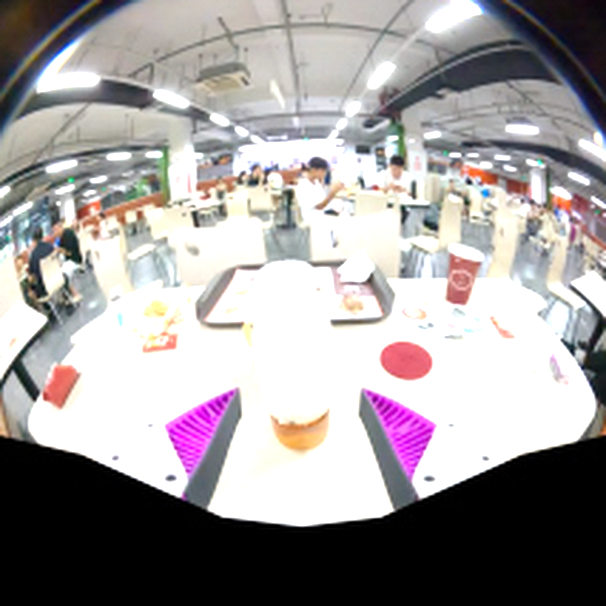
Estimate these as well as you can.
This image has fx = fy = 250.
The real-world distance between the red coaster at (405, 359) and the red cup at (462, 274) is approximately ten inches.
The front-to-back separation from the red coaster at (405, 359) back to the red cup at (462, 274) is four inches.
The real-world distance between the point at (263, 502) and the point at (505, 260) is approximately sixty-nine inches.
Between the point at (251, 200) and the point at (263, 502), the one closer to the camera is the point at (263, 502).
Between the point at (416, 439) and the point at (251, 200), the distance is one hundred sixty-three inches.
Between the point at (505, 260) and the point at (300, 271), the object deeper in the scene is the point at (505, 260).
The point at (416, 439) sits four inches from the camera.
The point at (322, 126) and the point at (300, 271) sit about three hundred thirty-nine inches from each other.
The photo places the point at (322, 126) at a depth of two hundred fifty-nine inches.
